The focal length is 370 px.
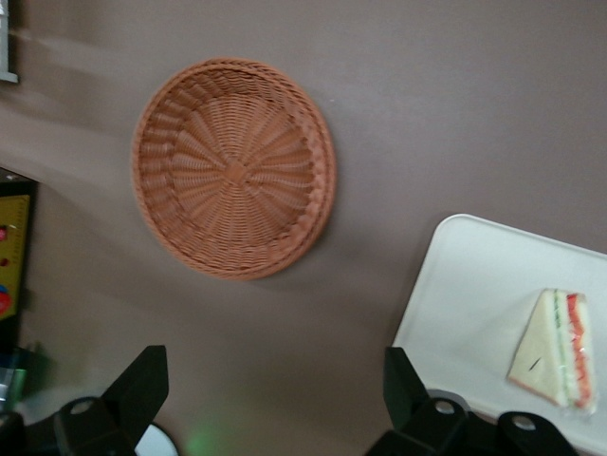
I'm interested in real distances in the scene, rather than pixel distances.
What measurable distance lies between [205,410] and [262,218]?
36.6 cm

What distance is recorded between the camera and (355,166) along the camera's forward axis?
50.7 centimetres

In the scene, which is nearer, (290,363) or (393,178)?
(393,178)

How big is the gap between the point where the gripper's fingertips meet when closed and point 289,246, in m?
0.34

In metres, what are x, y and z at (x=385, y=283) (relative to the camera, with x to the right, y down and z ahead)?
(0.114, 0.073, 0.530)

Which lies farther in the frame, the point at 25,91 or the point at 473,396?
the point at 25,91

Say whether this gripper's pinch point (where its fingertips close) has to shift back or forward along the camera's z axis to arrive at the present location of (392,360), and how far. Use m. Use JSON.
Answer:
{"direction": "back", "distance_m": 0.030}

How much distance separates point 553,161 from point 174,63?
531mm

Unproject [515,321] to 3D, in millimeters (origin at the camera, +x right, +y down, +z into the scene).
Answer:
(288, 122, 503)

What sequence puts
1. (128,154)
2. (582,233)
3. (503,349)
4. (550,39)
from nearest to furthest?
(550,39), (582,233), (503,349), (128,154)

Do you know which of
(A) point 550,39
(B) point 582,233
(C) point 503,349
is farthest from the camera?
(C) point 503,349

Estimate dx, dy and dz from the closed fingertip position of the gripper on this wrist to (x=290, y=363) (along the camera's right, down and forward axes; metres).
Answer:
(-0.013, 0.156, 0.424)

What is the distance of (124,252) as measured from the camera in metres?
0.61

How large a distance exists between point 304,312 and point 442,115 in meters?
0.34

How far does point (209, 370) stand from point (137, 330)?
0.473ft

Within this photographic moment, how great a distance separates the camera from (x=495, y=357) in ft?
1.70

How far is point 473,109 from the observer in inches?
18.27

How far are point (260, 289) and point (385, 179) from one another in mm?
251

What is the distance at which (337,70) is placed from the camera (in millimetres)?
488

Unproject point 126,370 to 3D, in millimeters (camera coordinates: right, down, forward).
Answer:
(-61, 47, 124)

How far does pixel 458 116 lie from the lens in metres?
0.47

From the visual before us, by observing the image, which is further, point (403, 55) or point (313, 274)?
point (313, 274)

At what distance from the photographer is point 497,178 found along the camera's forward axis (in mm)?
473

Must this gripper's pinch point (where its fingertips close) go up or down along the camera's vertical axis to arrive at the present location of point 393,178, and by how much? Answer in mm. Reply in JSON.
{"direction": "up", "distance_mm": 127}

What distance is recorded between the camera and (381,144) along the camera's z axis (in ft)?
1.62

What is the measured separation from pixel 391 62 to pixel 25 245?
668mm

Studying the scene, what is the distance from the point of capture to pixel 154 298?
61.8 cm
